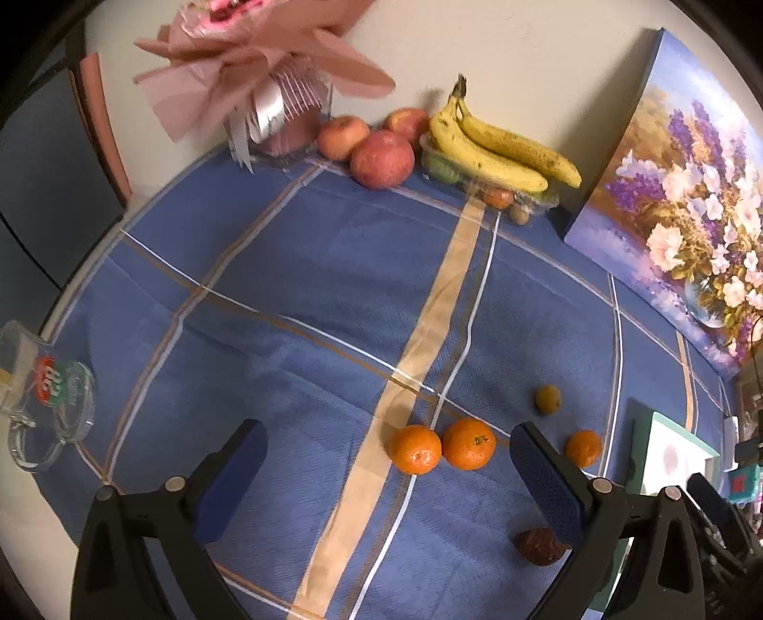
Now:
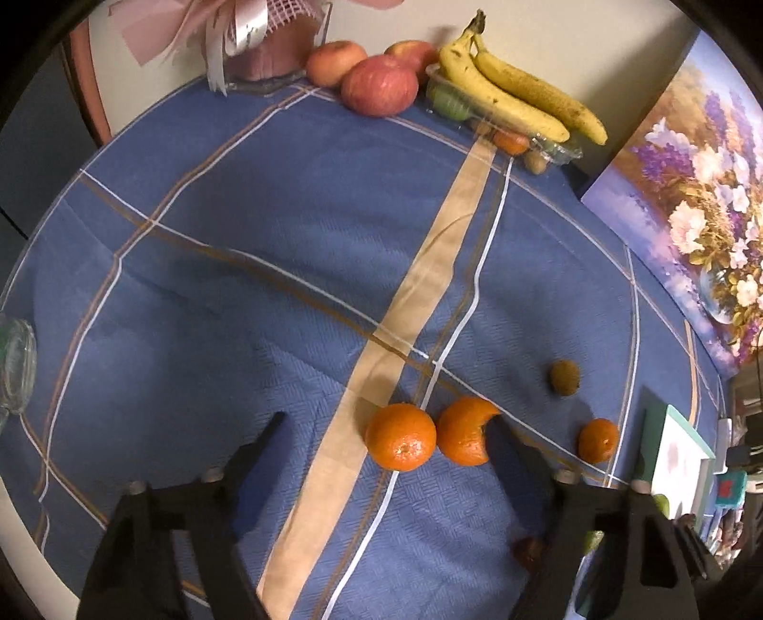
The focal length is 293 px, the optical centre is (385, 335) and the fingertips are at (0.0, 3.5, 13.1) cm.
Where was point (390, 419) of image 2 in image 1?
[406, 435]
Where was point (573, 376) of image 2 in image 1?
[554, 397]
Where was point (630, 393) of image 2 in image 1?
[615, 406]
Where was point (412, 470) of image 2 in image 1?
[425, 473]
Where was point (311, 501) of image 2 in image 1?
[349, 503]
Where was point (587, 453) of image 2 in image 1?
[573, 460]
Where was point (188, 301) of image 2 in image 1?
[244, 354]
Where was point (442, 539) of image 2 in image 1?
[453, 532]
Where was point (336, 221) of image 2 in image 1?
[358, 288]
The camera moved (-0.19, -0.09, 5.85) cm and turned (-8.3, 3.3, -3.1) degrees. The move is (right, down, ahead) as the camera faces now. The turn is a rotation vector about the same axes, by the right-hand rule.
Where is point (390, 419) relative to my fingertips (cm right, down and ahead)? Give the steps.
Match in image 1: (406, 435)
Lens distortion: too large to triangulate
Estimated depth ≈ 13.7 cm
Right of the camera ≈ 0.2 cm
Down from the camera ≈ 4.1 cm
Offset = (right, down, depth) − fingertips = (0.2, 4.1, 13.7) − (0.0, 3.5, 13.1) = (0.2, 0.6, 0.6) cm
Between the fingers? yes
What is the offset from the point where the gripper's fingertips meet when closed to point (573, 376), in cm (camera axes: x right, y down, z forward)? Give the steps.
Match in image 1: (554, 397)
Lens distortion: too large to triangulate
Estimated depth ≈ 17.5 cm
Right of the camera ≈ 13.3 cm
Down from the camera ≈ 2.9 cm
Offset = (right, down, depth) − fingertips = (13.3, 2.9, 17.5) − (0.0, 3.5, 13.1) = (13.3, -0.6, 4.4) cm
Between the fingers? no
